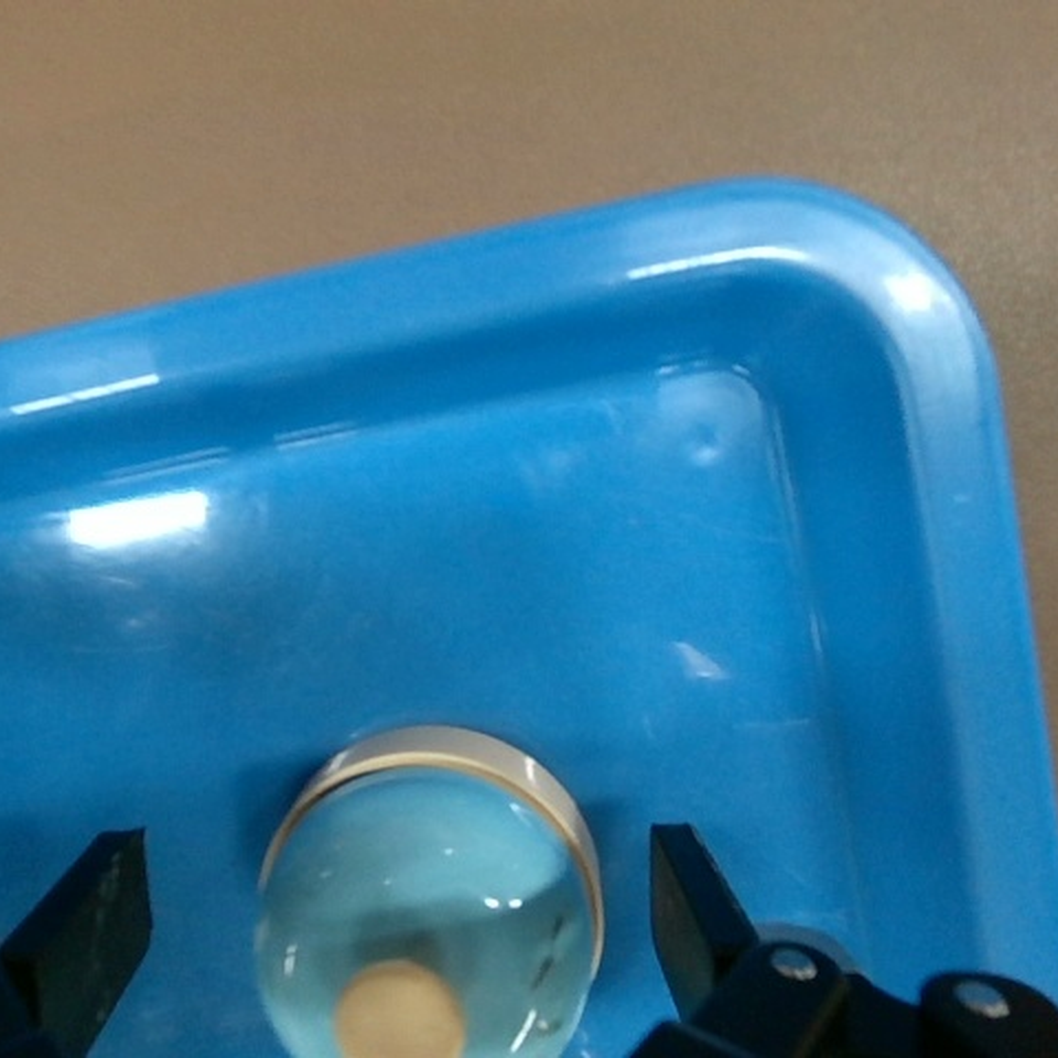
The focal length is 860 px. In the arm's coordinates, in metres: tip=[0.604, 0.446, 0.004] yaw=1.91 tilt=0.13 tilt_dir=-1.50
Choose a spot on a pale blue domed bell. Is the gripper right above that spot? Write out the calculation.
Pale blue domed bell: at (428, 904)
Spot straight below the gripper: (398, 842)
Gap right in the picture ~ 0.010 m
Gap up in the picture ~ 0.004 m
Picture right, in the arm's axes = (cos(yaw), sin(yaw)) = (cos(1.91), sin(1.91)) = (-0.333, 0.943)
Picture up, in the arm's axes = (-sin(yaw), cos(yaw)) = (-0.943, -0.333)
Move = gap right * picture right + gap up * picture up = 0.010 * (-0.333, 0.943) + 0.004 * (-0.943, -0.333) = (-0.007, 0.008) m
New position = tip + move = (0.604, 0.446) + (-0.007, 0.008) = (0.597, 0.454) m
Distance to move = sqrt((-0.007)**2 + 0.008**2) = 0.011 m
Lined up (within 0.02 m)? 0.011 < 0.02, so yes
